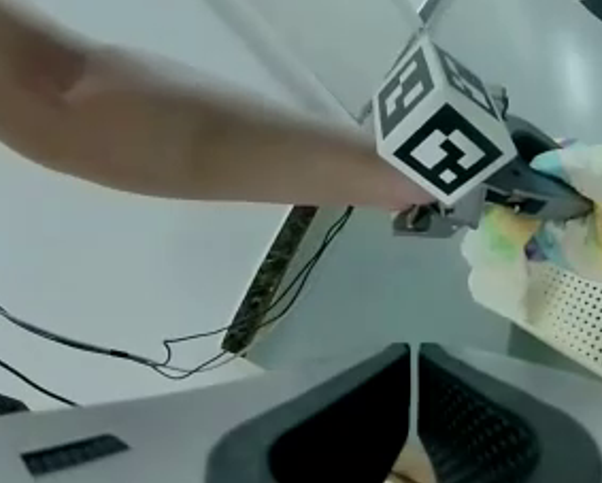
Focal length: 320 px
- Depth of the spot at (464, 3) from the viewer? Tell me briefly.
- Close to 149.8 cm.
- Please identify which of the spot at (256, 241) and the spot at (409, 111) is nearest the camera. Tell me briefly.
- Pretty sure it's the spot at (409, 111).
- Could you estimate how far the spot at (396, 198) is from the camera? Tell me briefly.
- Maybe 26.3 cm.
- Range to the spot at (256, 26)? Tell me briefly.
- Approximately 112.5 cm.
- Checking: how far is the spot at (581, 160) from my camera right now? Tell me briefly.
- The camera is 17.8 cm from the spot at (581, 160).
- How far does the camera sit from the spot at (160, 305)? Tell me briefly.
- That's 97.0 cm.
